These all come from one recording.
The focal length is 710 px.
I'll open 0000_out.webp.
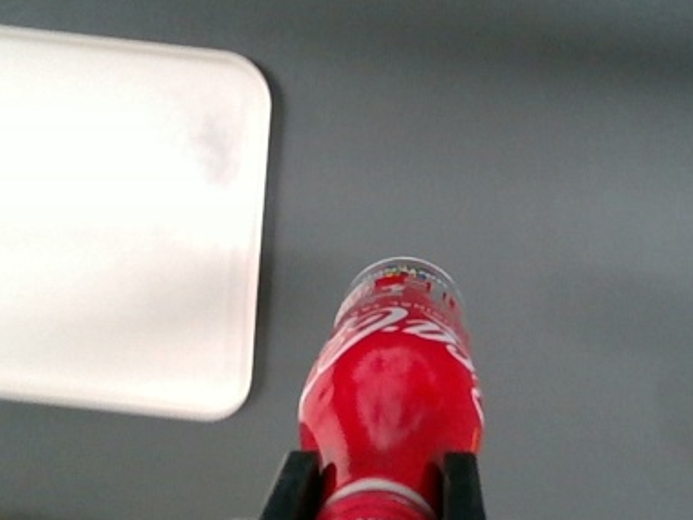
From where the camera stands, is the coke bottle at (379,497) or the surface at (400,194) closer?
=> coke bottle at (379,497)
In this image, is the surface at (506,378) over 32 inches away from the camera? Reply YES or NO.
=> NO
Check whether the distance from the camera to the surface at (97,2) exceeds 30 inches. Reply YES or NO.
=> NO
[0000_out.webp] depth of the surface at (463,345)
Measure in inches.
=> 8.1
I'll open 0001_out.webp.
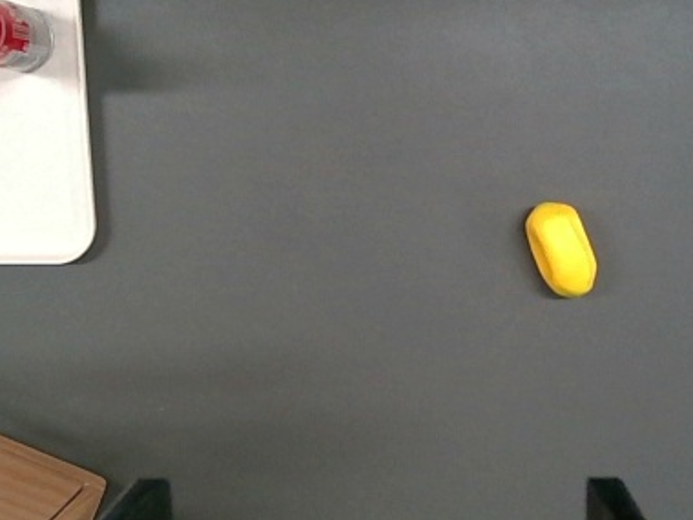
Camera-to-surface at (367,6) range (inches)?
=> 22.6
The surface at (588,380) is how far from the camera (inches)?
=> 24.0
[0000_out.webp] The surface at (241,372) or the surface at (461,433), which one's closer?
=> surface at (461,433)
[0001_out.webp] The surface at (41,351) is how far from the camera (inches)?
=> 25.5
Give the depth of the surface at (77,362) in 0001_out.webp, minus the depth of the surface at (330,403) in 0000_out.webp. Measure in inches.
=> 18.7
